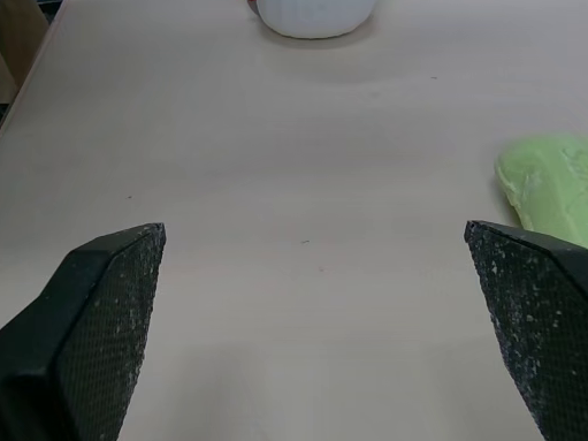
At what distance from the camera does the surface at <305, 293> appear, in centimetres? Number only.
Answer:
13.7
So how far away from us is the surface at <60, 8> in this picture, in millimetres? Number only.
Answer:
288
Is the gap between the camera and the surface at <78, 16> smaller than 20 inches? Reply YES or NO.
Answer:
YES
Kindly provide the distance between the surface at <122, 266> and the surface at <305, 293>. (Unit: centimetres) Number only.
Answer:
7.1
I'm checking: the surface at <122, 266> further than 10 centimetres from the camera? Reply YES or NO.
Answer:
NO
